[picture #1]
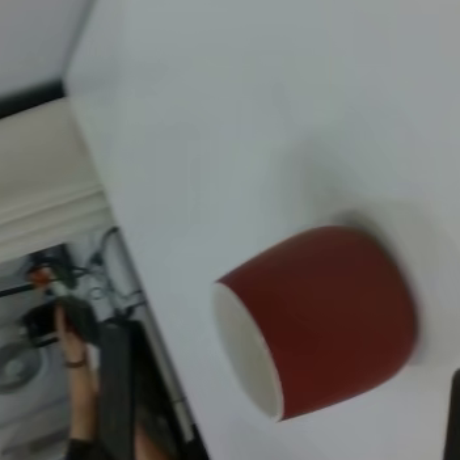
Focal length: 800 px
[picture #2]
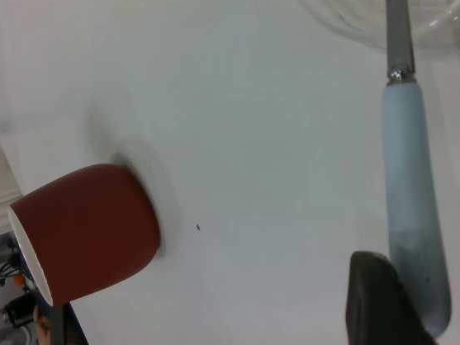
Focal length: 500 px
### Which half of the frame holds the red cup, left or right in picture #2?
left

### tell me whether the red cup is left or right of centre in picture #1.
right

